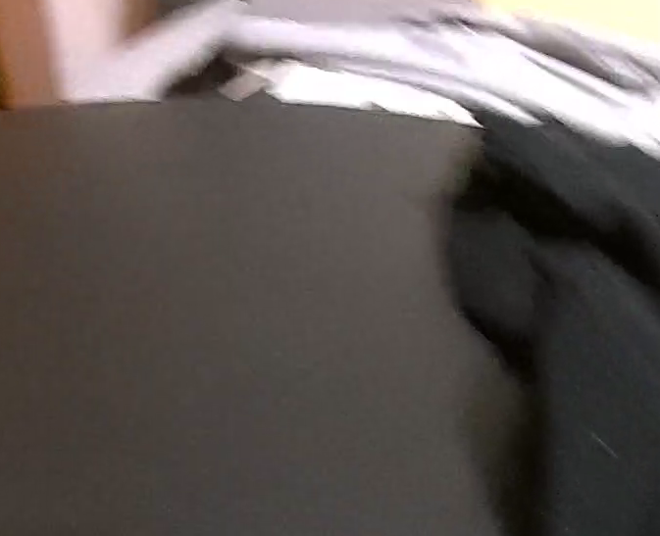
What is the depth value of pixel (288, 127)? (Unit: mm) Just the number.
409
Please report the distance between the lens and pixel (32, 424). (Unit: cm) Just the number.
18.1
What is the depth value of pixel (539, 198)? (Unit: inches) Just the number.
10.3
